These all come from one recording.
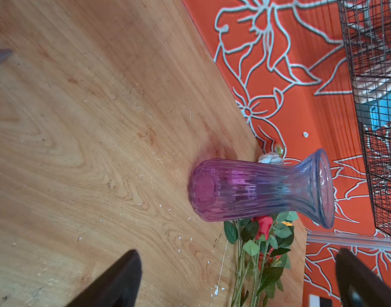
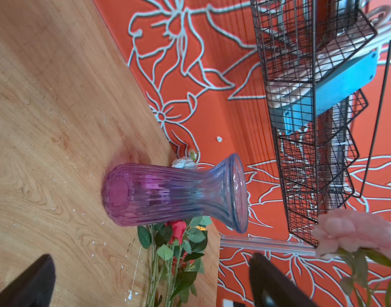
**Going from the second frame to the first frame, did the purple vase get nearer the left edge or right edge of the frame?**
right edge

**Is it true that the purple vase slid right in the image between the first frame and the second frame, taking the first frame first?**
no

